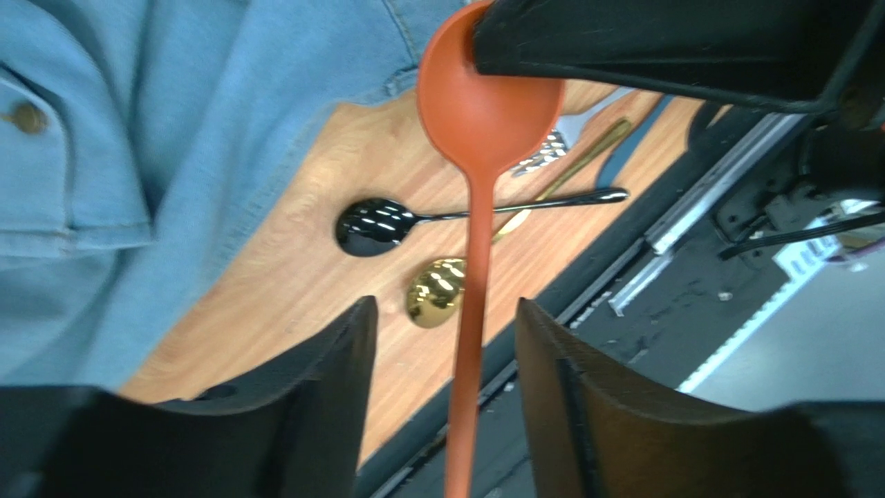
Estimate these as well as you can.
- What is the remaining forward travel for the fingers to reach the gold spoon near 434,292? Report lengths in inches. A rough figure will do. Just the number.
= 4
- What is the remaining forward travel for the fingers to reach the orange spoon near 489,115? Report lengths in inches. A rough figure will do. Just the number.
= 1
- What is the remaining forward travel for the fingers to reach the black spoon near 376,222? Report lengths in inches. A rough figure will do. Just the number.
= 5
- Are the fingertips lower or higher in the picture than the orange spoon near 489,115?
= lower
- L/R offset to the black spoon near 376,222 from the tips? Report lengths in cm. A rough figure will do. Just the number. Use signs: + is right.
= -5
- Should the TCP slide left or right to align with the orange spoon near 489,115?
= right
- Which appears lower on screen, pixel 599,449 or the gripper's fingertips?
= pixel 599,449
